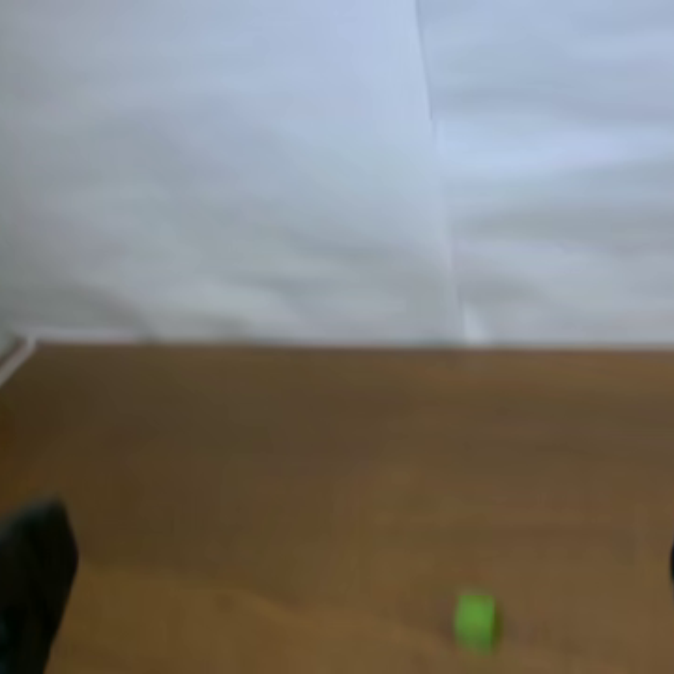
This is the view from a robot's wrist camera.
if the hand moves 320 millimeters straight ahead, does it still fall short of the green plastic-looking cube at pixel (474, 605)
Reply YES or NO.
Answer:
NO
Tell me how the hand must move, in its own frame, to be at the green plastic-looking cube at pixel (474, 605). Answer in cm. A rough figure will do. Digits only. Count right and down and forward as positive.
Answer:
(7, 31, 23)
